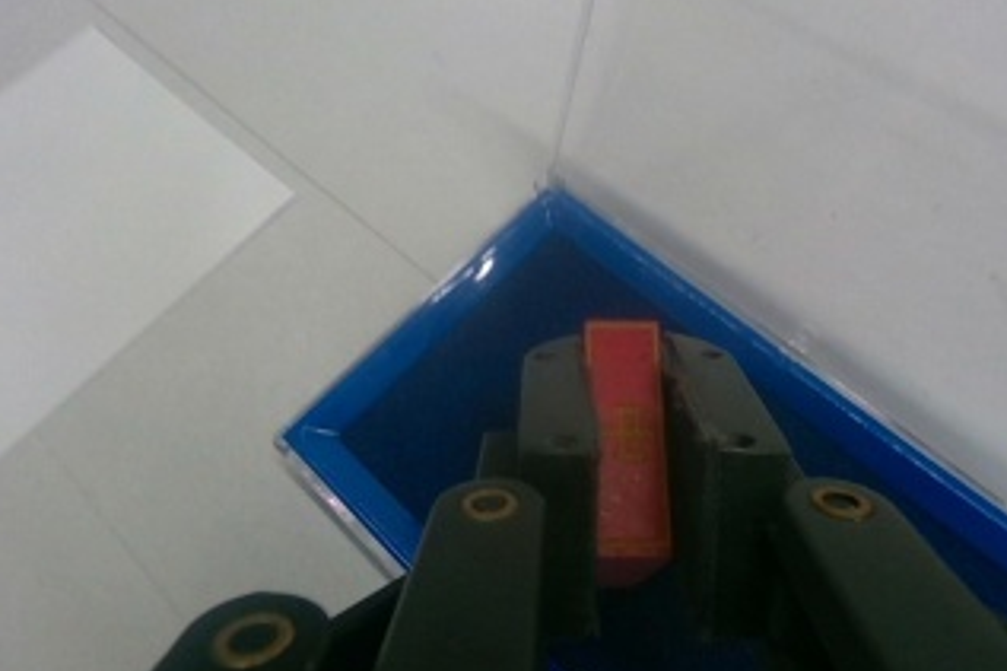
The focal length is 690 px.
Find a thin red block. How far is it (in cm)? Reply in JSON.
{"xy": [627, 437], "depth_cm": 9.6}
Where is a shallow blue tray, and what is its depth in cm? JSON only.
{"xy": [414, 370], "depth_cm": 14.6}
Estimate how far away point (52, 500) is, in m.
0.158
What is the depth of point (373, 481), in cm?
13.7
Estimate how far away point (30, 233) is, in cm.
18.9
